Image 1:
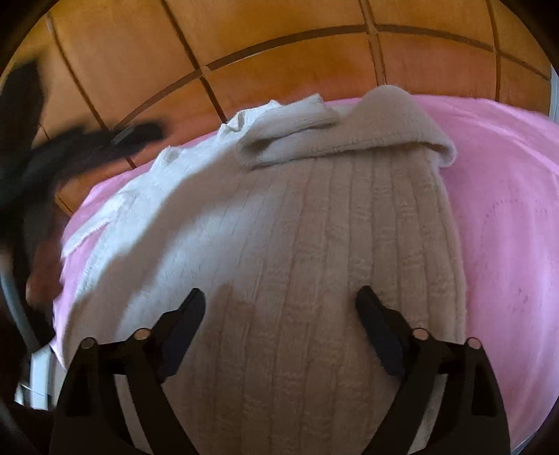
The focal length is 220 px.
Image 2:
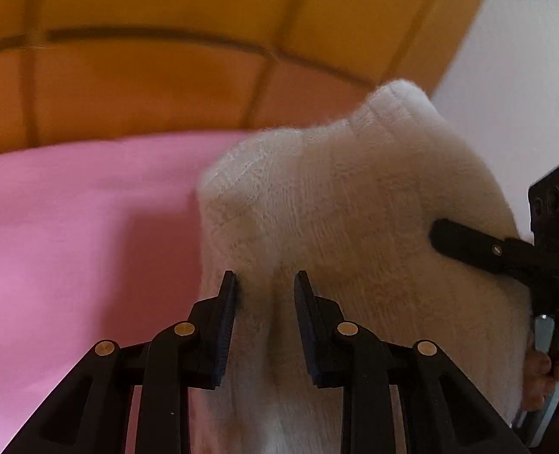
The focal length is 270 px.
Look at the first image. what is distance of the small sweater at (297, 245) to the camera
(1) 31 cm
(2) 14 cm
(2) 14 cm
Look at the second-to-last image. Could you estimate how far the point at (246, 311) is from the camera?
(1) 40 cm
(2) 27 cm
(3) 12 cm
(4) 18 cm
(3) 12 cm
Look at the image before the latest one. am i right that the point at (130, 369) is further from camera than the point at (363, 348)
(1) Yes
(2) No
(2) No
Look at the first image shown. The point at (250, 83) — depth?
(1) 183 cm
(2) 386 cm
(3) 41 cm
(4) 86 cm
(3) 41 cm
